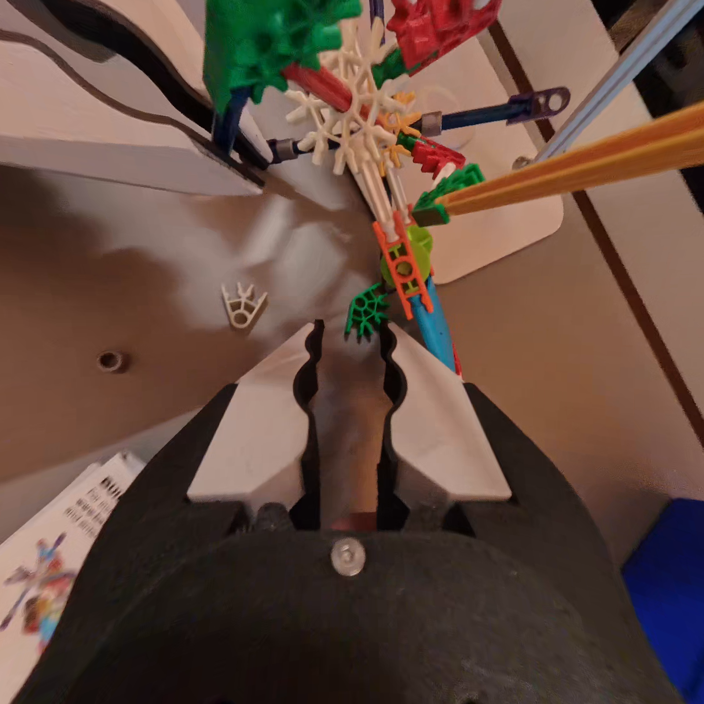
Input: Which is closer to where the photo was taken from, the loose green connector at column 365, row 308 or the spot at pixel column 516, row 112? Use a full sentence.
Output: For the loose green connector at column 365, row 308 versus the spot at pixel column 516, row 112, closer to the camera is the spot at pixel column 516, row 112.
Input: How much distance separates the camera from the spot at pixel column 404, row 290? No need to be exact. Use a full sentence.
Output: From the viewpoint of this photo, the spot at pixel column 404, row 290 is 11 cm away.
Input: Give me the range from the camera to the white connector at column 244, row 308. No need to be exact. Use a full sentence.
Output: The distance between the lens and the white connector at column 244, row 308 is 16 cm.
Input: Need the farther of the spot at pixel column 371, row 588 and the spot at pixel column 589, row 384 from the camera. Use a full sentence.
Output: Of the spot at pixel column 371, row 588 and the spot at pixel column 589, row 384, the camera is farther from the spot at pixel column 589, row 384.
